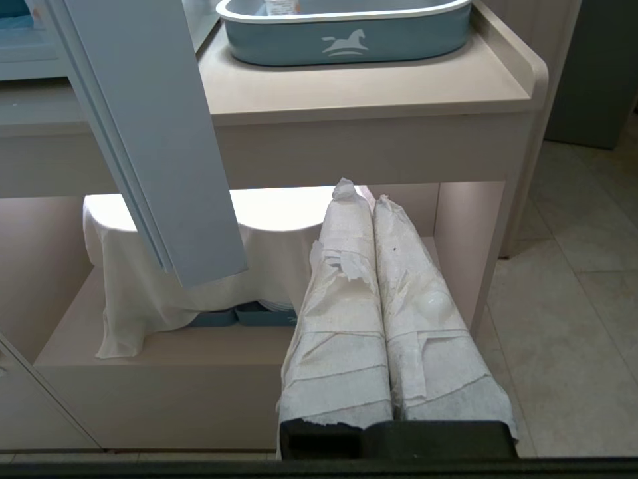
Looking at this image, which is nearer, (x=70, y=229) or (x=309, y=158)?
(x=309, y=158)

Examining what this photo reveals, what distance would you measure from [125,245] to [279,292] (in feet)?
0.906

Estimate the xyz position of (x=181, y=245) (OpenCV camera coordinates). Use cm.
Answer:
(-7.2, 0.3, 22.9)

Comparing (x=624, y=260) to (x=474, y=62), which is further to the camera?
(x=624, y=260)

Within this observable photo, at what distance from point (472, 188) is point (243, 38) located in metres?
0.390

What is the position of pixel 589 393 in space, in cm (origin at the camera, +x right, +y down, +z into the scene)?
(71.6, 40.8, 111.1)

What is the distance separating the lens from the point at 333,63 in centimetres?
55.2

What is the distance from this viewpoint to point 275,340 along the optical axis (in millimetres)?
834

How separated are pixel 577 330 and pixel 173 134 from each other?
137.6 cm

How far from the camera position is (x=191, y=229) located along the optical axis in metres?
0.225

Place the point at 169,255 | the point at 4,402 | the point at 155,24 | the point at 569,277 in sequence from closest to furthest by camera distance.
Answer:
the point at 155,24
the point at 169,255
the point at 4,402
the point at 569,277

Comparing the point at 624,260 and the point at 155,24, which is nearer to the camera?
the point at 155,24

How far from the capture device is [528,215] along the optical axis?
1.599 meters

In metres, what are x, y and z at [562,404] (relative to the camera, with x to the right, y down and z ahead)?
(0.633, 0.430, 1.094)

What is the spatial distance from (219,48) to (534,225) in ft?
4.427

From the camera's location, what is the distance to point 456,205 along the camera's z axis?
76.4cm

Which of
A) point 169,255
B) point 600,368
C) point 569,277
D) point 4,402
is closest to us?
point 169,255

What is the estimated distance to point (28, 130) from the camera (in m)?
0.491

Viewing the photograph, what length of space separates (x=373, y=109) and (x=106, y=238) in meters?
0.539

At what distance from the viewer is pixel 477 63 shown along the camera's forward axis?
0.519m

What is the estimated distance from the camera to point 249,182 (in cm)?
53.2

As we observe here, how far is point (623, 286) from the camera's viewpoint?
4.417 feet

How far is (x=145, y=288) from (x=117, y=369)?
178mm
